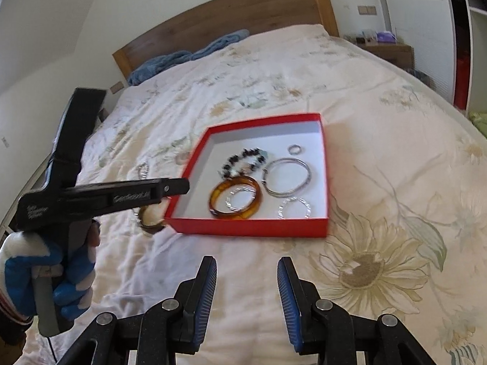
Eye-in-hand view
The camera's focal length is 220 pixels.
> Can you estimate how wide the red box actually is?
21.4 centimeters.
> The red box is how far from the camera?
40.8 centimeters.
> Estimate, in the real 3D scene, the distance from the wooden headboard at pixel (220, 19) to the red box at pixel (220, 141).
155.3 centimeters.
> How far off is the wooden headboard from whoever took this picture?
124.3 centimeters.
